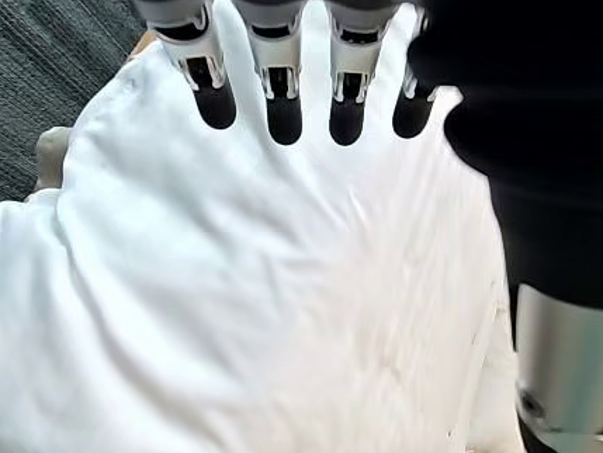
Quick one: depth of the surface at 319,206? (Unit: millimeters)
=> approx. 288 millimeters
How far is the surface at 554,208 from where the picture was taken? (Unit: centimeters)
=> approx. 5.7 centimeters
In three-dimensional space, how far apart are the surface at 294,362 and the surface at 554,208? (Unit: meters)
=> approx. 0.234 meters
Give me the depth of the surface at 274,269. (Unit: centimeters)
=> approx. 27.4 centimeters
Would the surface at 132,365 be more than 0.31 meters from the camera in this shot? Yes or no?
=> no
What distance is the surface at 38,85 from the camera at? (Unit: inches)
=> approx. 28.3 inches
